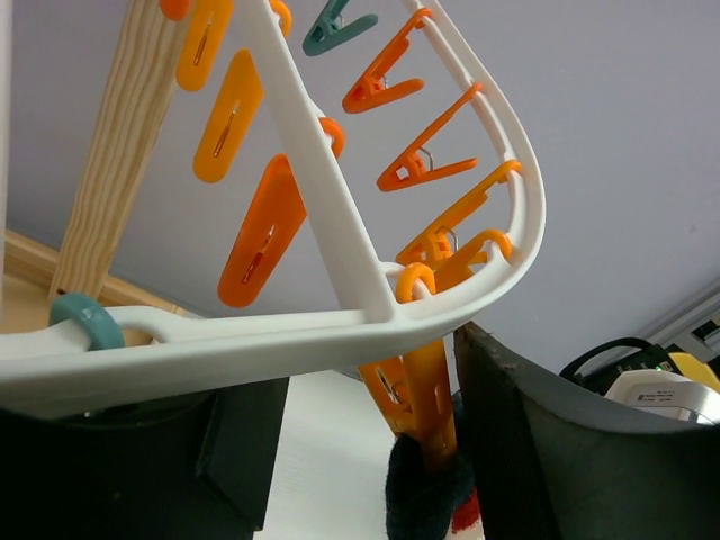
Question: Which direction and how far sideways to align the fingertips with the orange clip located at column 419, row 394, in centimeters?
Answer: 1.4 centimeters to the right

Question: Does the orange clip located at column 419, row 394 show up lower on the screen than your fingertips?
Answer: yes

